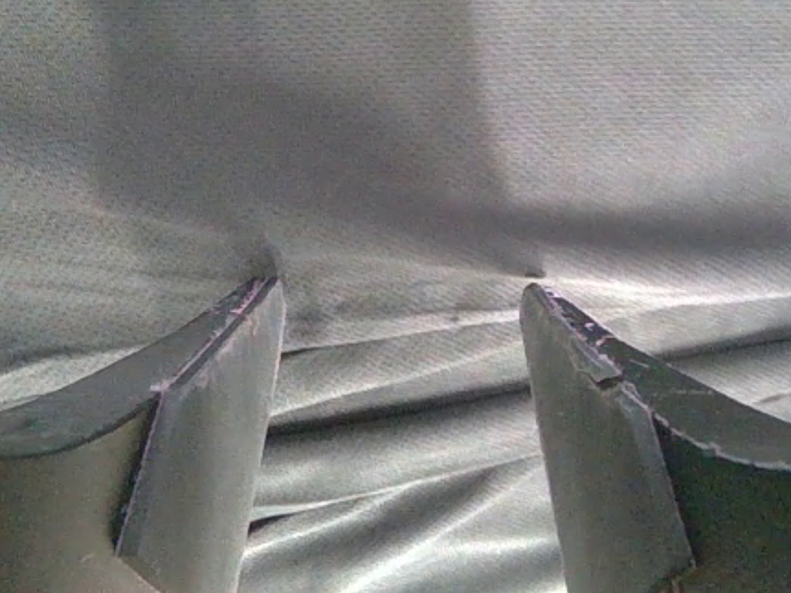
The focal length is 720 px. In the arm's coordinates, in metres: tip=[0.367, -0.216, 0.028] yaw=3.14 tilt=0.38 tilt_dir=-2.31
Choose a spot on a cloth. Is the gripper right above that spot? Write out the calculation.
Cloth: pixel (667, 81)
Where the gripper would land: (383, 253)
Error right in the image: about 0.061 m
Error up in the image: about 0.037 m
Image right, in the arm's axes = (cos(yaw), sin(yaw)) = (cos(3.14), sin(3.14)) = (-1.000, 0.002)
Image up, in the arm's axes = (-sin(yaw), cos(yaw)) = (-0.002, -1.000)
Move = error right * image right + error up * image up = 0.061 * (-1.000, 0.002) + 0.037 * (-0.002, -1.000) = (-0.061, -0.037) m
Goal = tip + move = (0.367, -0.216) + (-0.061, -0.037) = (0.306, -0.253) m
Length of the move = sqrt((-0.061)^2 + (-0.037)^2) = 0.071 m
Lined up (within 0.02 m)? 0.071 >= 0.02, so no
